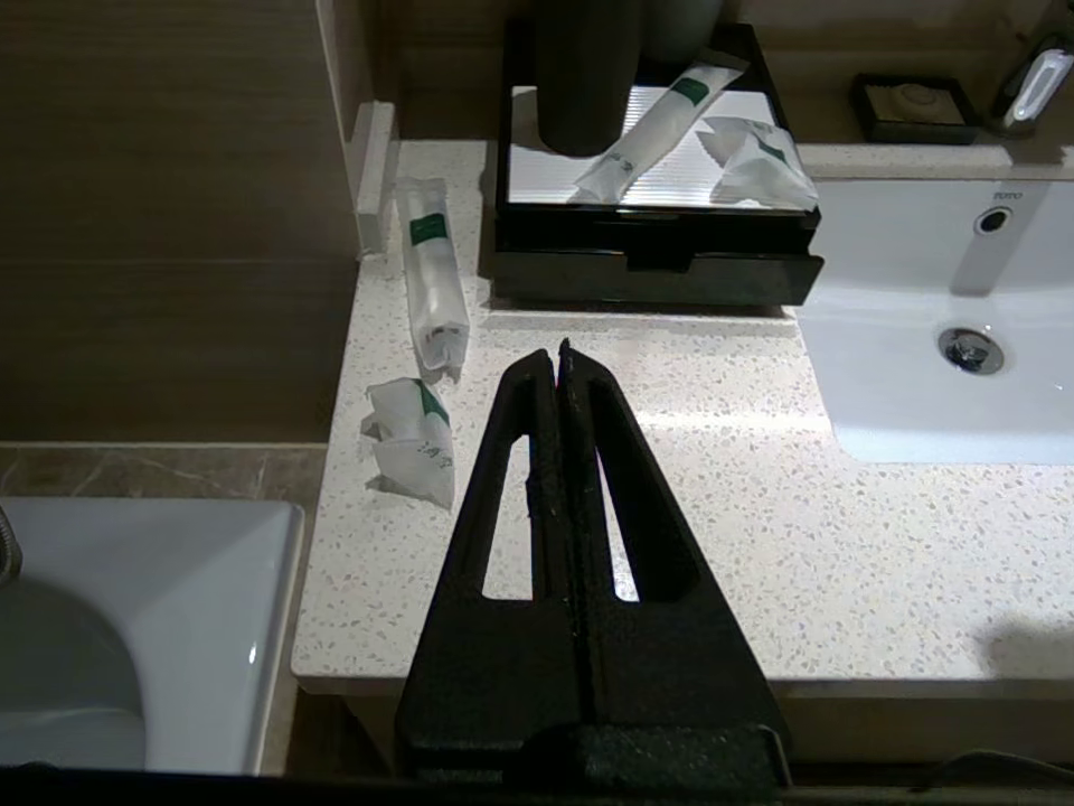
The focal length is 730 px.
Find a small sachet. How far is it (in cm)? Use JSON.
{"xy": [415, 441], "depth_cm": 40.2}
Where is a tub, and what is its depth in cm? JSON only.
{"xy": [59, 628], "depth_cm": 70.9}
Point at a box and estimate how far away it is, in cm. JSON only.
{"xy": [651, 274], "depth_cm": 47.7}
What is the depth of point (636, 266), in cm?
47.7
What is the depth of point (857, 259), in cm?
68.8
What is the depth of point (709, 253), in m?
0.464
